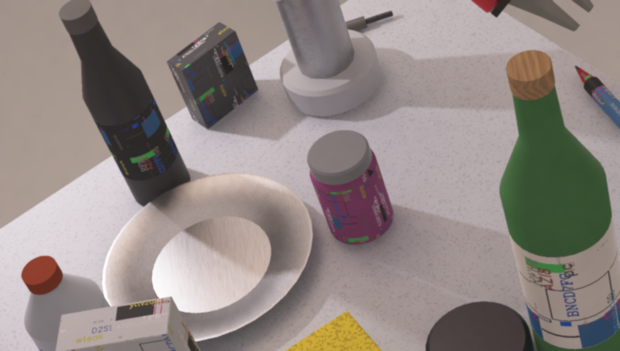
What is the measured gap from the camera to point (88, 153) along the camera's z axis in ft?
8.165

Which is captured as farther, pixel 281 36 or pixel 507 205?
pixel 281 36

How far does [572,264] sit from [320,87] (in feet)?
1.433

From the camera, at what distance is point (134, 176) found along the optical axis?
51.24 inches

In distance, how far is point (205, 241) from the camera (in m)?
1.275

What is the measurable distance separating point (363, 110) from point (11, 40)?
1618 mm

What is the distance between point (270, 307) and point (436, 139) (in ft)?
0.806

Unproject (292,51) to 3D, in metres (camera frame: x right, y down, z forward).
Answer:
(-0.017, -0.124, 1.352)

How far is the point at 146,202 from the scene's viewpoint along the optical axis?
1.329 m

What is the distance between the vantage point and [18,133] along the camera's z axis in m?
2.585

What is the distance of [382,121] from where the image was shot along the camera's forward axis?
1332 mm

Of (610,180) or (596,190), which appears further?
(610,180)

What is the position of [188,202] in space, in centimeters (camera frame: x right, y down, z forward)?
(-11.7, 2.6, 130.6)

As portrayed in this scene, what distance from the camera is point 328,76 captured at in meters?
1.343

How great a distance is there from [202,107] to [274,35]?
1.231 metres

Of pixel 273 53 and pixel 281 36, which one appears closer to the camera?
pixel 273 53

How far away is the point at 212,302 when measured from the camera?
1220mm
